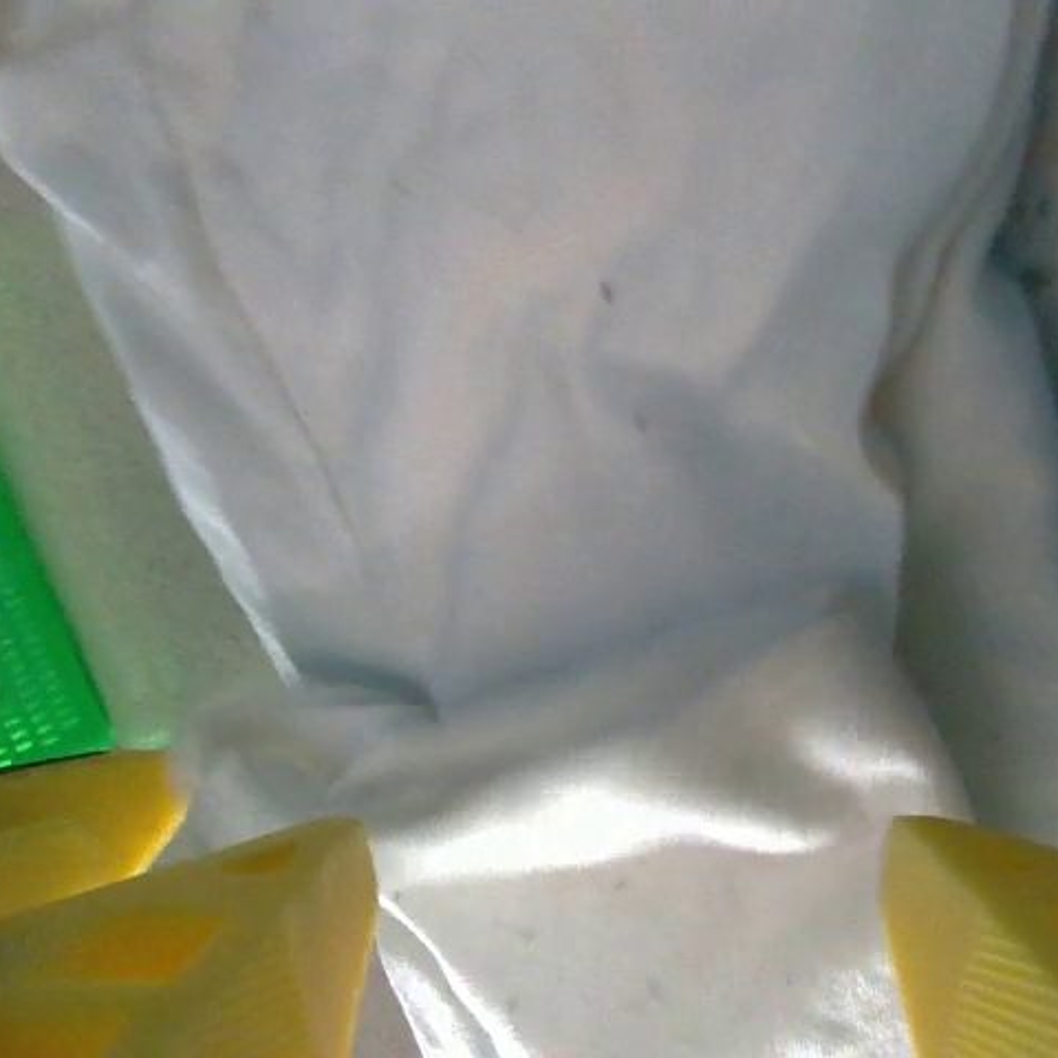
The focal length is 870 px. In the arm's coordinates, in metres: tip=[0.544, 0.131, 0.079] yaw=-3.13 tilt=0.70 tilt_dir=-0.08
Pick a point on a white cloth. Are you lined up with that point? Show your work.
White cloth: at (510, 309)
Going straight down, the gripper lands at: (838, 670)
Error right in the picture ≈ -0.077 m
Error up in the picture ≈ 0.045 m
Picture right, in the arm's axes = (cos(yaw), sin(yaw)) = (cos(-3.13), sin(-3.13)) = (-1.000, -0.012)
Picture up, in the arm's axes = (-sin(yaw), cos(yaw)) = (0.012, -1.000)
Move = error right · picture right + error up · picture up = -0.077 · (-1.000, -0.012) + 0.045 · (0.012, -1.000) = (0.078, -0.044) m
Target = tip + move = (0.544, 0.131) + (0.078, -0.044) = (0.622, 0.087) m
Distance to move = √(0.078² + (-0.044)²) = 0.090 m
Lined up (within 0.02 m)? 0.090 ≥ 0.02, so no
